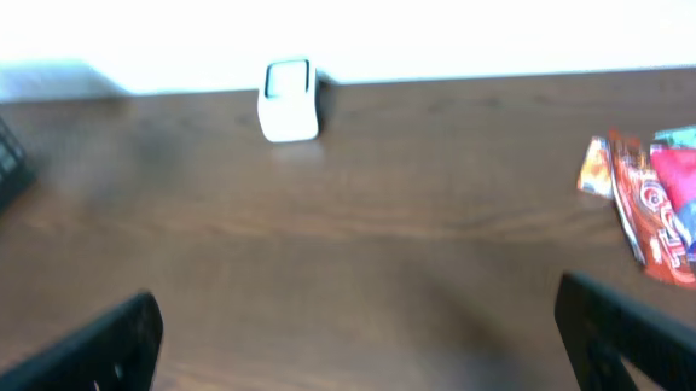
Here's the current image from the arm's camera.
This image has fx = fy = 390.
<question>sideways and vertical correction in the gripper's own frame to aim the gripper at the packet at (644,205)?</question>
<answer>right: 315 mm / down: 133 mm</answer>
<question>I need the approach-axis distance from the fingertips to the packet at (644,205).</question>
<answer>292 mm</answer>
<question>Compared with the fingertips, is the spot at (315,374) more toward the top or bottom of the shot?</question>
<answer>bottom</answer>
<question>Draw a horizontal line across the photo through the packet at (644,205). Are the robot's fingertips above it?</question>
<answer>no</answer>
